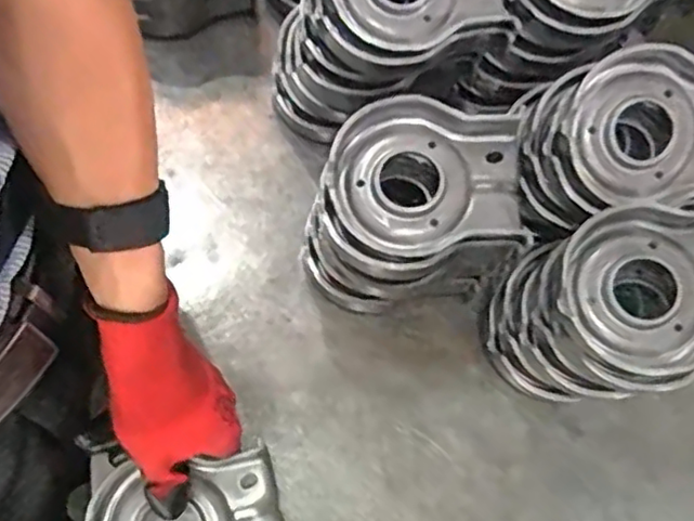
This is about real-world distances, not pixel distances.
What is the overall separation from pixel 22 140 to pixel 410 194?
0.245 m

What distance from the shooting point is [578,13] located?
1.641 ft

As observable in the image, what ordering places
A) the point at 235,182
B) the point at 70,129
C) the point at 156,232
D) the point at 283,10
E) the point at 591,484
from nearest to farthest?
the point at 70,129 → the point at 156,232 → the point at 591,484 → the point at 235,182 → the point at 283,10

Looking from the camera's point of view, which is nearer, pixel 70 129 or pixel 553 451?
pixel 70 129

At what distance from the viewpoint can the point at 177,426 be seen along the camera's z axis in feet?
1.198

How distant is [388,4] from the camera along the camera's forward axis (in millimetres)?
474

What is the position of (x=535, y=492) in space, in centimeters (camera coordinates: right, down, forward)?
(13.0, 16.4, 47.6)

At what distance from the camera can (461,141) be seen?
0.459 meters

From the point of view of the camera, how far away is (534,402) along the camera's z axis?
50.3cm

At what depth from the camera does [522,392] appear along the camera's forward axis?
0.503 m

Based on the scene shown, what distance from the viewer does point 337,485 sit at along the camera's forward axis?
45.6 cm

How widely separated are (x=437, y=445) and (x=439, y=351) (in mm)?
71

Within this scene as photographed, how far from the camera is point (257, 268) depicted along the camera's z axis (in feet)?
1.693

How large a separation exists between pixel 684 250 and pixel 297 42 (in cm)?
30.4

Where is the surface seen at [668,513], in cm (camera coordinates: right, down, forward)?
(22.2, 17.8, 48.2)

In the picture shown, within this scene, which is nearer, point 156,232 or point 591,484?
point 156,232

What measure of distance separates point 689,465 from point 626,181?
0.208m

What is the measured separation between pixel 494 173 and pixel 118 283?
25.9 cm

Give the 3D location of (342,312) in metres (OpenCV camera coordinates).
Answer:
(-0.005, 0.040, 0.507)

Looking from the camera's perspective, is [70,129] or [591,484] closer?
[70,129]

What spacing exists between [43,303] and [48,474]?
14.3cm

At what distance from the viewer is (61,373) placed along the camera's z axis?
41.6cm

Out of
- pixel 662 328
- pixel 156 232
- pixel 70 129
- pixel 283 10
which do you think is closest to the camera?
pixel 70 129
